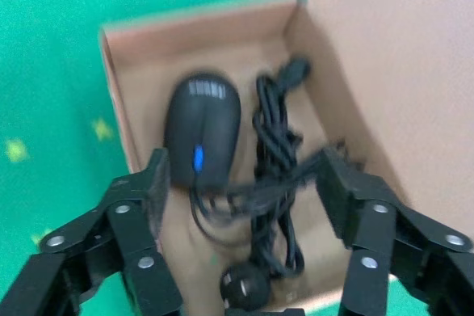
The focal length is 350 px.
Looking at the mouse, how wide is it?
0.062 meters
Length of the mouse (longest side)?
0.099 meters
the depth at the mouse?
0.297 meters
